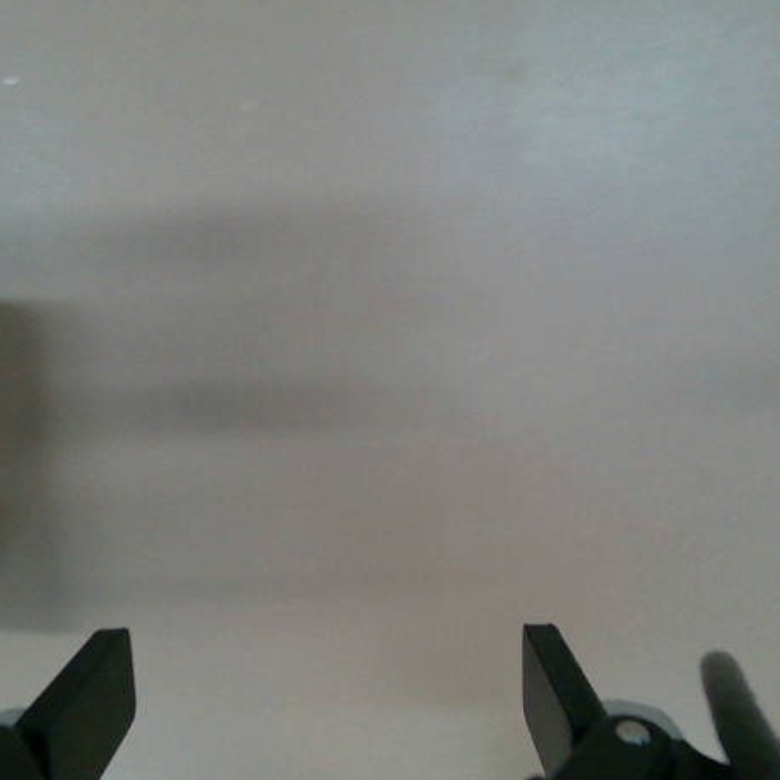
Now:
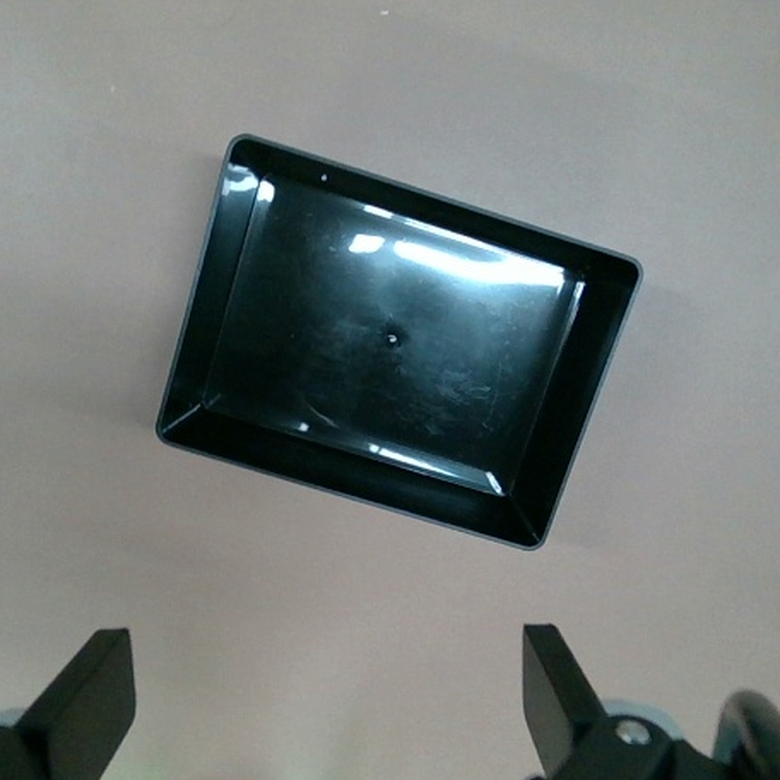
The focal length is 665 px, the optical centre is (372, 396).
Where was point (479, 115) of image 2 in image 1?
out of view
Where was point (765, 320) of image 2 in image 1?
out of view
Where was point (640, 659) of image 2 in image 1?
out of view
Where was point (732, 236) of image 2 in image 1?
out of view
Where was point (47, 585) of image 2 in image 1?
[353, 766]
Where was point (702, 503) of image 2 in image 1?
out of view
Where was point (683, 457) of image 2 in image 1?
out of view
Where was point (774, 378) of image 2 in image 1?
out of view
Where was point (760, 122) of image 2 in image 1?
out of view
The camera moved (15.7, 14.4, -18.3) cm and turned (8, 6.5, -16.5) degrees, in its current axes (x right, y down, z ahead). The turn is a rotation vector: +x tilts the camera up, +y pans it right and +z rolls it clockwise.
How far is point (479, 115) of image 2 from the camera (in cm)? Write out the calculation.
In image 1: out of view, so can't triangulate
Depth ~ 56.9 cm
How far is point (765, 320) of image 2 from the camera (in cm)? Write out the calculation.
In image 1: out of view, so can't triangulate
Depth ~ 59.3 cm
